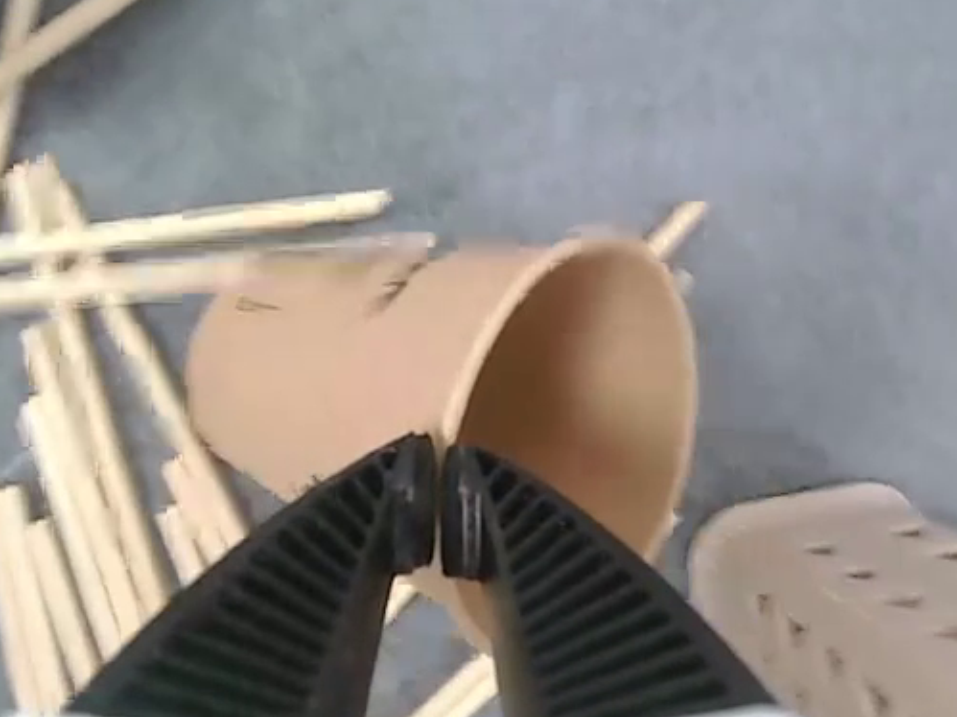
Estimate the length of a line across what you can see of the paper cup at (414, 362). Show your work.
Real span ≈ 12.3 cm
Edges: (199, 329), (695, 406)
Apparent span = √((695 - 199)² + (406 - 329)²) = 502 px
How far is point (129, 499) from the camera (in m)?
0.219
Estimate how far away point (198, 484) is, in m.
0.222
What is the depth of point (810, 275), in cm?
25.7
